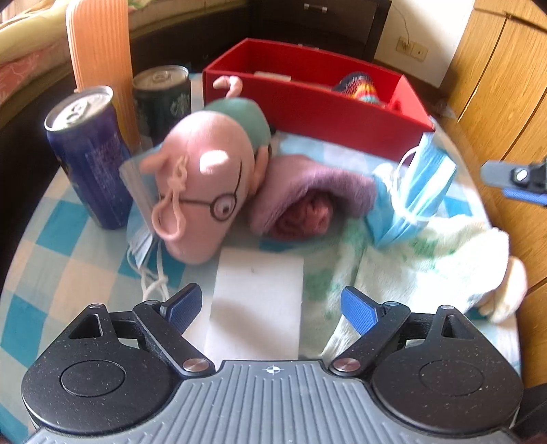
From where the picture was taken, the dark can located at <162, 99> is about 18 centimeters away.
The range from the camera to the green-patterned white towel located at <393, 265> is 21 centimeters.
Between the checked tabletop cloth located at <67, 259> and the blue drink can located at <87, 157>, the one closer to the camera is the blue drink can.
The camera's distance to the spot at <144, 78> comes out to 18 centimeters.
Seen from the camera, the spot at <142, 86> lies at a depth of 18 centimeters.
The camera is separated from the spot at <168, 435> by 4 centimeters.
Between the spot at <80, 233> and the spot at <258, 57>, the one that comes first in depth is the spot at <80, 233>.
From the lens, the spot at <452, 107> is about 88 centimeters away.
